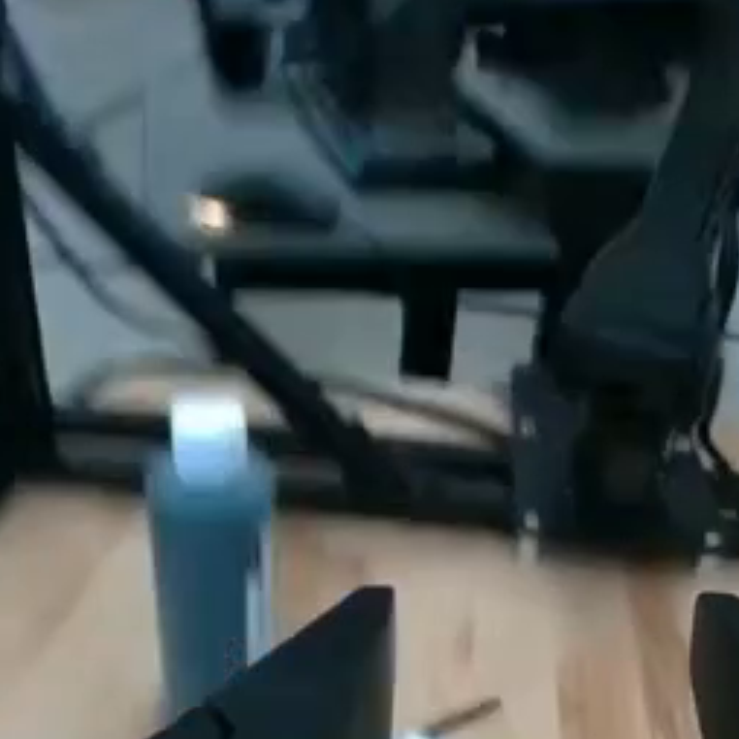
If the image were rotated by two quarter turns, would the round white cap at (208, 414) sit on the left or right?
Right.
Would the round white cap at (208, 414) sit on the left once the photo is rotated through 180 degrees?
No.
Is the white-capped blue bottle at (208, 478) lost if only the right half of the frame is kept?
Yes.
